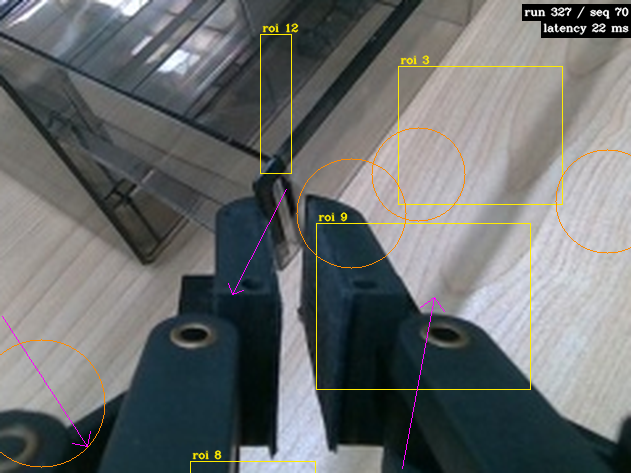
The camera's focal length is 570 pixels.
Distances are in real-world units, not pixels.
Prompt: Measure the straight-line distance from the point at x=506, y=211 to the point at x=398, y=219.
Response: 3.3 cm.

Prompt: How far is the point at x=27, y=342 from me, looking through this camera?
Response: 19.0 cm.

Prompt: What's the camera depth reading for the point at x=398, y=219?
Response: 19.8 cm.

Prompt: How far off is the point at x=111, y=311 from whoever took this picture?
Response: 19.3 cm.

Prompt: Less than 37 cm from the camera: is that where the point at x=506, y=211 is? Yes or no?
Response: Yes.

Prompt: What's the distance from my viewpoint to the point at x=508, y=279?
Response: 18.3 cm.

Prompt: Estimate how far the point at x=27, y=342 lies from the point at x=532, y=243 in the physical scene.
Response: 17.1 cm.

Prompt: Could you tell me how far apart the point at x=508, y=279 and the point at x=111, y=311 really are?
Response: 12.9 cm.

